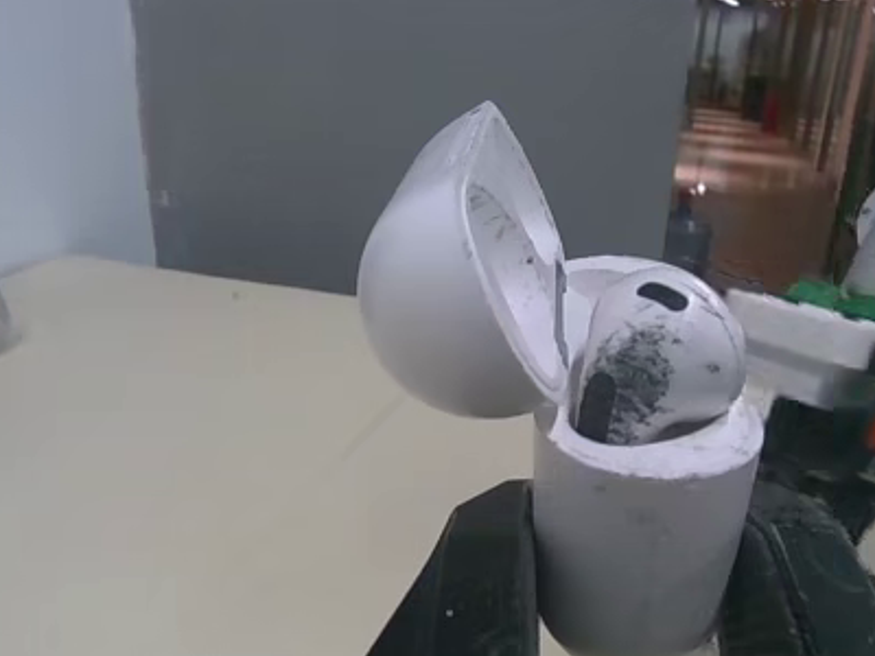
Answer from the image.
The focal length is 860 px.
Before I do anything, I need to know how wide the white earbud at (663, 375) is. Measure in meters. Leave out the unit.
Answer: 0.014
